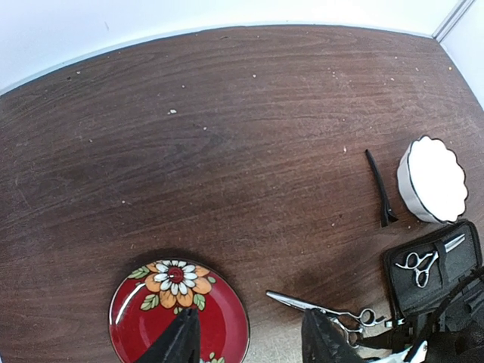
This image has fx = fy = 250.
The gripper tips — how far from the plate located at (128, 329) in metres? Roughly is fine. Digits only.
0.23
How far left or right should I steer the arm to line up with the case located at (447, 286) in metres? Roughly is fine. Digits only. Count right as positive.
0.30
What is the depth gap between the gripper fingertips and the case, along the approach direction only in metres? Roughly is fine. Digits only.
0.14
